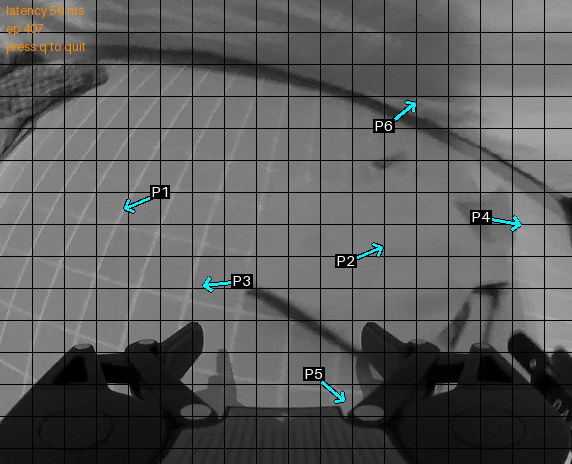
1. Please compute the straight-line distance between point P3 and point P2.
It's about 15cm.
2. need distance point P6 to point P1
Estimated: 37cm.
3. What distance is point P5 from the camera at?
Estimated at 17cm.
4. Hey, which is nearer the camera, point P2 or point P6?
Pretty sure it's point P2.
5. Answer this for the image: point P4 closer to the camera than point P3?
No
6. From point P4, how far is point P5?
Roughly 37cm.
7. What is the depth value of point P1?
That's 21cm.
